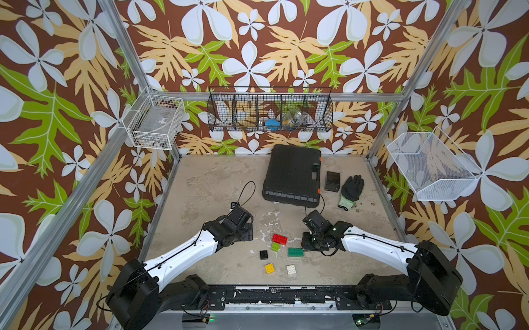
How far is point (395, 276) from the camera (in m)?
0.56
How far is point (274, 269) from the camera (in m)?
0.81
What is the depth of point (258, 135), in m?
1.15
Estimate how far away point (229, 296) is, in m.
0.77
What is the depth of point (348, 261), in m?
0.85
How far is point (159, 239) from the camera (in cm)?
90.8
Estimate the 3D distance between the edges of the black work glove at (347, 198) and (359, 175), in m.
0.17
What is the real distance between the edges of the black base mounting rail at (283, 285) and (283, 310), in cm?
8.2
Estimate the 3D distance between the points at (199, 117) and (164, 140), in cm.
31.8
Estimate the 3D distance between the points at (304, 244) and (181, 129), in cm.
88.0
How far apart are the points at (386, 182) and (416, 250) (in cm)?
73.4
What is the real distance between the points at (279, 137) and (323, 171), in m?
0.32
